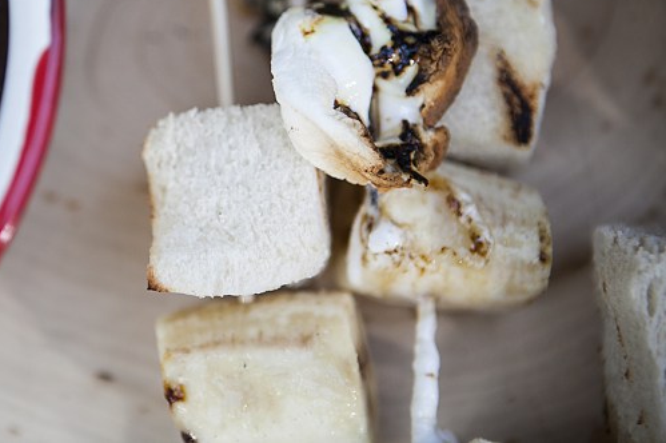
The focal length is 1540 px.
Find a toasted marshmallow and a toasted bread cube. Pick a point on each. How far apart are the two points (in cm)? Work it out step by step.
Toasted marshmallow: at (375, 60), depth ≈ 23.4 cm
Toasted bread cube: at (231, 204), depth ≈ 24.1 cm
Offset in the image plane ≈ 3.1 cm
Depth offset = 24.1 − 23.4 = 0.7 cm
Total distance = √(offset in the image plane² + depth offset²) = √(3.1² + 0.7²) = 3.2 cm
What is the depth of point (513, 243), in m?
0.24
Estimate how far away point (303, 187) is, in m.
0.24
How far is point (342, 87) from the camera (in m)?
0.23
